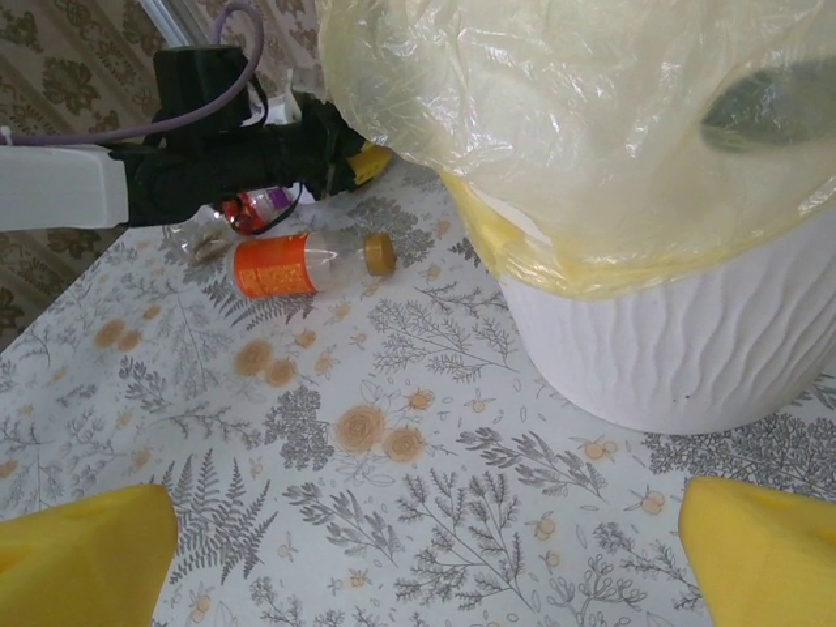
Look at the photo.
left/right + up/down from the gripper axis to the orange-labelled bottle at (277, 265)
13.4 centimeters left / 9.1 centimeters down
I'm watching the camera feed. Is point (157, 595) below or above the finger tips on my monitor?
below
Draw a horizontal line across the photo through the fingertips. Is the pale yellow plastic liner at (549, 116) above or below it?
above
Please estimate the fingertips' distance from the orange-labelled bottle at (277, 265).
about 41.7 centimeters
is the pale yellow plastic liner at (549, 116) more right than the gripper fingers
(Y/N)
Y
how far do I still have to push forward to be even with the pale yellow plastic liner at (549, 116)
about 7.3 centimeters
